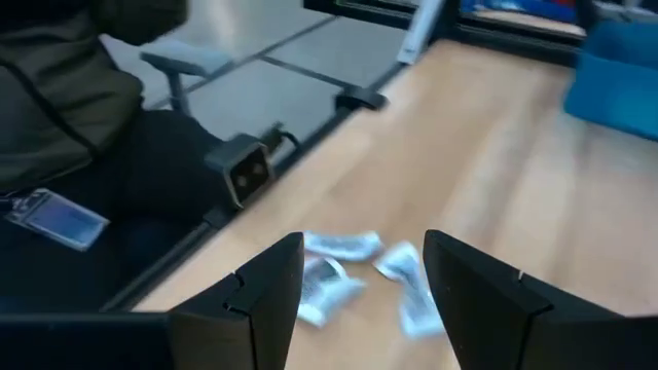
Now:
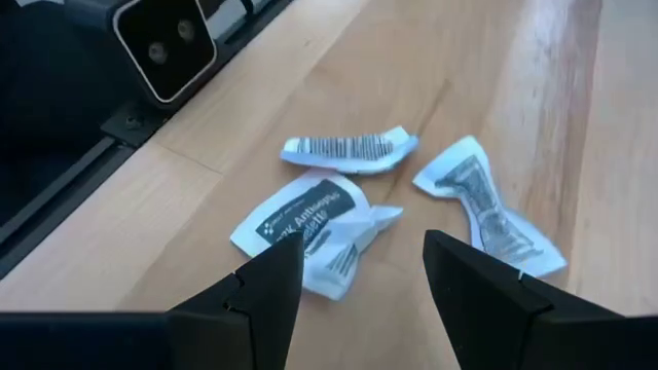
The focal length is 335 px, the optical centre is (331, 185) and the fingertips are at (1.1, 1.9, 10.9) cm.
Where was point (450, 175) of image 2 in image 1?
[398, 265]
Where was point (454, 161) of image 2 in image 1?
[400, 256]
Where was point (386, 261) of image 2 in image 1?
[357, 313]
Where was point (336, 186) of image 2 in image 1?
[330, 265]
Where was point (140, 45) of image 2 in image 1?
[234, 178]
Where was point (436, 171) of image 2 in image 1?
[389, 261]
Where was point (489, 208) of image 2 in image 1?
[417, 287]
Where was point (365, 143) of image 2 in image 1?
[351, 240]
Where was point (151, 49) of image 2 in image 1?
[239, 179]
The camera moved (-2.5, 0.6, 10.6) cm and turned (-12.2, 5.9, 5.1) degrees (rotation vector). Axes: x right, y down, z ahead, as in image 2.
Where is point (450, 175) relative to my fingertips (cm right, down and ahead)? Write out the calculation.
Same point in image 1: (398, 265)
Lens distortion: small
Corrected for the turn = (398, 265) rotated by (12.2, -5.9, -5.1) degrees = (365, 187)
Parallax in x = 365 - 450 = -85 px
Pixels from centre = 365 - 331 = 34 px
Depth = (focal length × move right - pixels from centre × move ahead) / parallax = (335 × (-2.5) - 34 × 10.6) / (-85) = (-837.5 - 360.4) / (-85) = -1197.9 / (-85) = 14.1 cm
Right of the camera = (x - centre x) × depth / focal length = (450 - 331) × 14.1 / 335 = 5.0 cm
Down from the camera = (y - centre y) × depth / focal length = (175 - 185) × 14.1 / 335 = -0.4 cm
From the fingertips = (right, down, depth) - fingertips = (5.0, -0.4, 14.1) - (1.1, 1.9, 10.9) = (3.9, -2.3, 3.2) cm
Between the fingers? no
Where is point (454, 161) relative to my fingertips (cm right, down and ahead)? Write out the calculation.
Same point in image 1: (400, 256)
Lens distortion: small
Corrected for the turn = (400, 256) rotated by (12.2, -5.9, -5.1) degrees = (366, 178)
Parallax in x = 366 - 454 = -88 px
Pixels from centre = 366 - 331 = 35 px
Depth = (focal length × move right - pixels from centre × move ahead) / parallax = (335 × (-2.5) - 35 × 10.6) / (-88) = (-837.5 - 371) / (-88) = -1208.5 / (-88) = 13.7 cm
Right of the camera = (x - centre x) × depth / focal length = (454 - 331) × 13.7 / 335 = 5.0 cm
Down from the camera = (y - centre y) × depth / focal length = (161 - 185) × 13.7 / 335 = -1.0 cm
From the fingertips = (right, down, depth) - fingertips = (5.0, -1.0, 13.7) - (1.1, 1.9, 10.9) = (3.9, -2.9, 2.8) cm
Between the fingers? no
